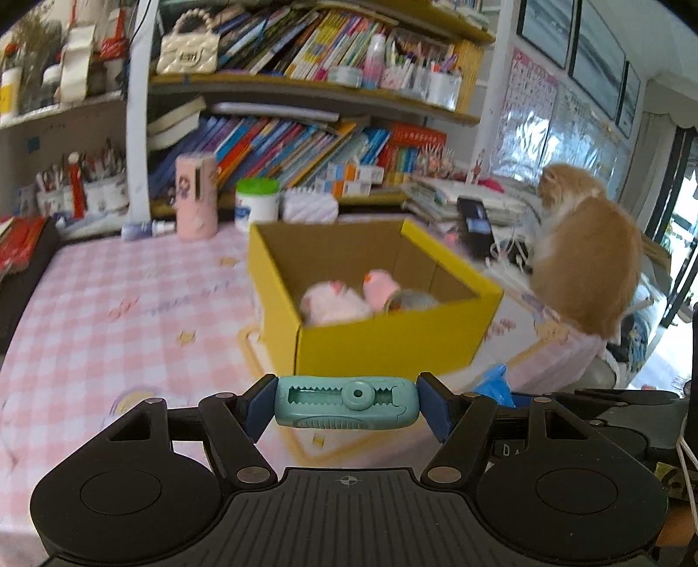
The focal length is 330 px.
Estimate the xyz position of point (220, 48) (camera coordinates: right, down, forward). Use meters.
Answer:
(-0.282, -0.546, 0.502)

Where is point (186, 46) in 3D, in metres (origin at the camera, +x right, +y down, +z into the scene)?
(-0.318, -0.495, 0.424)

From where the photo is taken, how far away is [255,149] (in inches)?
27.55

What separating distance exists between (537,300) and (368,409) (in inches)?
23.95

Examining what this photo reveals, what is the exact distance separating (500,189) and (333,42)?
732mm

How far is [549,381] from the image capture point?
0.492m

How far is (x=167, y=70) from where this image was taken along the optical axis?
0.440m

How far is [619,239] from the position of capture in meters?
0.461

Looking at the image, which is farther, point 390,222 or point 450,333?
point 390,222

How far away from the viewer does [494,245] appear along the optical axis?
705 millimetres

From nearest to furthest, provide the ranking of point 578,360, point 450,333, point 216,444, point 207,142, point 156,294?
1. point 216,444
2. point 450,333
3. point 156,294
4. point 578,360
5. point 207,142

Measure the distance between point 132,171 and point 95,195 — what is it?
23.5 centimetres

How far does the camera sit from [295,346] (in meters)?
0.251

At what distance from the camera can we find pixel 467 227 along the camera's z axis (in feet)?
2.308

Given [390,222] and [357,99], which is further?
[357,99]

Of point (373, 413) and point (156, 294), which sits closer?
point (373, 413)

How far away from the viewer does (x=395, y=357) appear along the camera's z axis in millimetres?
319

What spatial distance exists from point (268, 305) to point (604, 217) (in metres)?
0.633

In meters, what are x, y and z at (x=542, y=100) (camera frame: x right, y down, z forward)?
(1.043, -1.095, 1.299)

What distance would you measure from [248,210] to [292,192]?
14.1cm

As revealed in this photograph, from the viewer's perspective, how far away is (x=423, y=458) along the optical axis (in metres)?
0.315

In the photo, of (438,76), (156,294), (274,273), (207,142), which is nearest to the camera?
(274,273)

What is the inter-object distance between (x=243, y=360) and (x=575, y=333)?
59.4 cm
